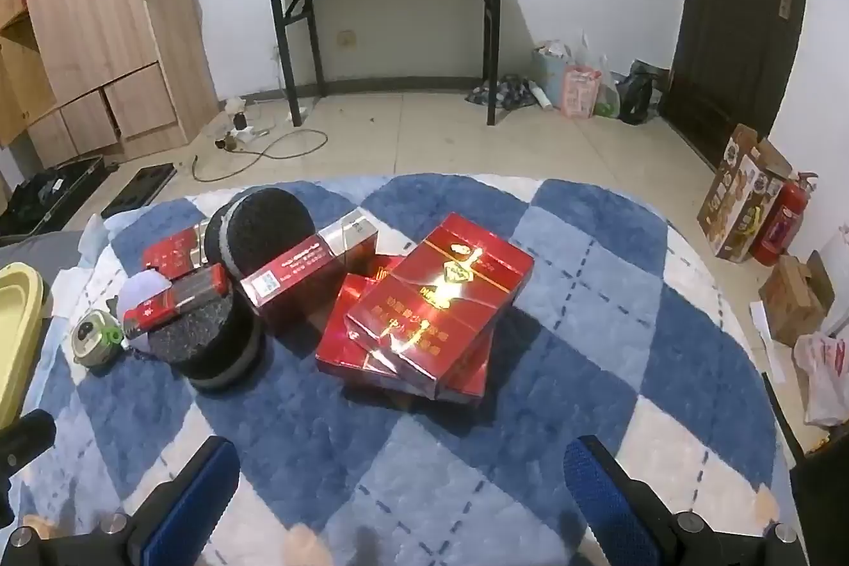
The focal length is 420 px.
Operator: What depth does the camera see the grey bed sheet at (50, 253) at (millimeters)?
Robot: 501
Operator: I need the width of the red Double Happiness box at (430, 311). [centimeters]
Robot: 6.5
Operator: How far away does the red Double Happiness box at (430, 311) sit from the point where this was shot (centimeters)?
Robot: 22.8
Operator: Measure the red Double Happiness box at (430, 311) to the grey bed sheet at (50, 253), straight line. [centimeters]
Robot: 64.8
